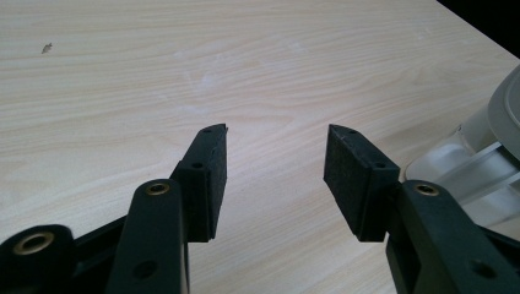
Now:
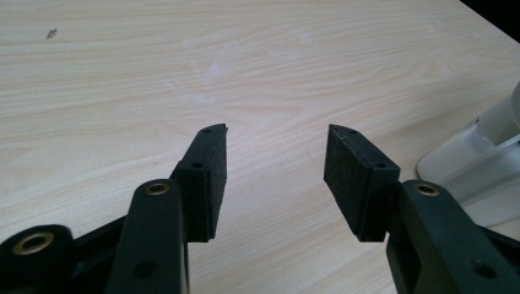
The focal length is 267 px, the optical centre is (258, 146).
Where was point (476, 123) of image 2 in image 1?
[459, 130]
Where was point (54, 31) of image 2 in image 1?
[49, 45]
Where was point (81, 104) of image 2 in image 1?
[76, 117]
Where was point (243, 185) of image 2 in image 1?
[235, 194]
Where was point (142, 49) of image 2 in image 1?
[136, 62]
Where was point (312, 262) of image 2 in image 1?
[302, 269]
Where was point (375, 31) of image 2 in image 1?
[365, 39]
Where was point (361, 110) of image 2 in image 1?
[350, 118]
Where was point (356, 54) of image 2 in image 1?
[346, 63]
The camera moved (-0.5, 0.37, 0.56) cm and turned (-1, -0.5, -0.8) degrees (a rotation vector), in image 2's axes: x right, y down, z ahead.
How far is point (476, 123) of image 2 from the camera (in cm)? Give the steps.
Same point in image 1: (459, 130)
Lens distortion: small
Without the rotation = (459, 130) rotated by (1, 0.5, 0.8) degrees = (463, 128)
Disparity in x = 463 - 476 = -13 px
Pixels from centre = 463 - 258 = 205 px
Depth = (focal length * move right - pixels from centre * move ahead) / disparity = (267 * (-0.5) - 205 * 0.56) / (-13) = (-133.5 - 114.8) / (-13) = -248.3 / (-13) = 19.1 cm
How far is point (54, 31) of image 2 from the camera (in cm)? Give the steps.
Same point in image 1: (49, 45)
Lens distortion: small
Without the rotation = (49, 45) rotated by (1, 0.5, 0.8) degrees = (53, 37)
Disparity in y = 37 - 31 = 6 px, too small to triangulate
Depth ≈ 23.5 cm
